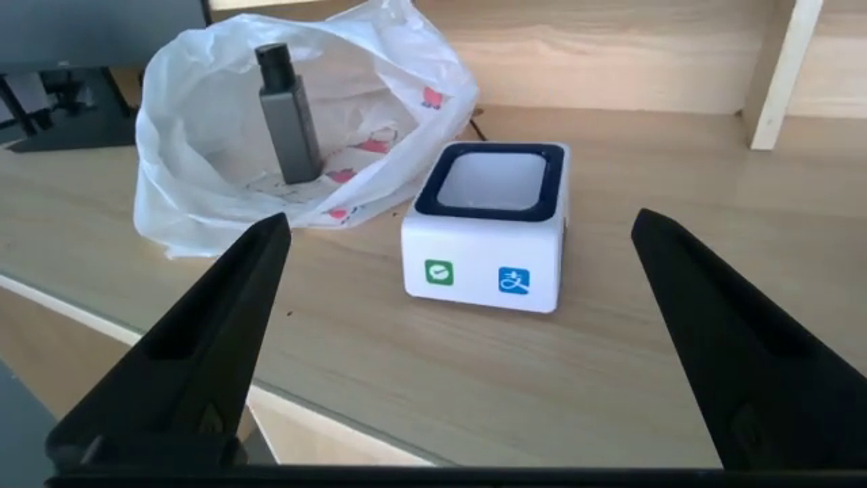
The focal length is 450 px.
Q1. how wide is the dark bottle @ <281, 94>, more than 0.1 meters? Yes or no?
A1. No.

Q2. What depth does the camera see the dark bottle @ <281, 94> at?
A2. 44.4 centimeters.

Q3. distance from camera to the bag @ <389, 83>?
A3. 49.6 centimeters.

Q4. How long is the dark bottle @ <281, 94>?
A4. 13.8 centimeters.

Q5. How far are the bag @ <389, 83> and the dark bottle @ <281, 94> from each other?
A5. 11.9 centimeters.

